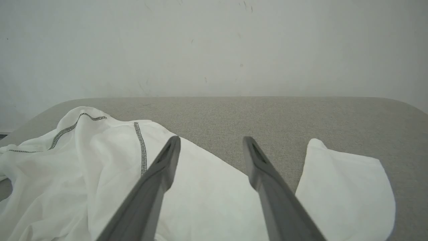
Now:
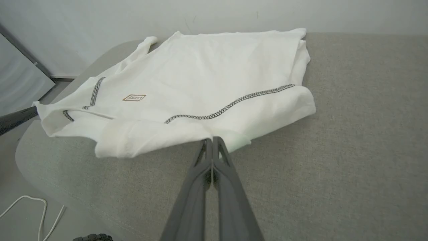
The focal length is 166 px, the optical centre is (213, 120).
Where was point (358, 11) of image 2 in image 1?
[286, 78]
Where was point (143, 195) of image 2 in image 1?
out of view
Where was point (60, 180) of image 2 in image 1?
out of view
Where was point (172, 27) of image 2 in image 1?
[125, 86]
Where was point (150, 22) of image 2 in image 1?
[102, 82]
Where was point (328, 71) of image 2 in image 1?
[268, 132]
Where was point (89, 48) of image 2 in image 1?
[28, 103]
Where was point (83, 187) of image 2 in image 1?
out of view
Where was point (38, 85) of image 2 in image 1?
out of view
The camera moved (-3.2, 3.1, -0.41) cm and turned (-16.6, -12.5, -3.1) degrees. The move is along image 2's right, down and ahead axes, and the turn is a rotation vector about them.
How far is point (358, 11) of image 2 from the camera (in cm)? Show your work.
Match in image 1: (286, 78)
Lens distortion: too large to triangulate
Estimated depth ≈ 42.5 cm
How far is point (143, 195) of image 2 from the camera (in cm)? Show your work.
Match in image 1: out of view, so can't triangulate
Estimated depth ≈ 22.8 cm
